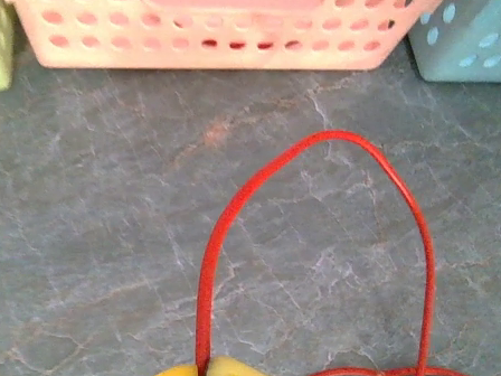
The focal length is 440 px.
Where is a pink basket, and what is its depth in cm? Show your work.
Position in the image: (91, 12)
Edge pixels: (17, 10), (432, 10)
Apparent span = 432 - 17 = 415 px
True span ≈ 19.3 cm
Distance from the camera = focal length * true span / apparent span = 440 * 19.3 / 415 = 20.5 cm
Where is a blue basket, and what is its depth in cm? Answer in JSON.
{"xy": [498, 29], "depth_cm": 21.1}
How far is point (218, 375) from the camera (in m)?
0.082
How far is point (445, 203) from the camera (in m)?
0.232
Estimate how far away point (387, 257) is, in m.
0.218
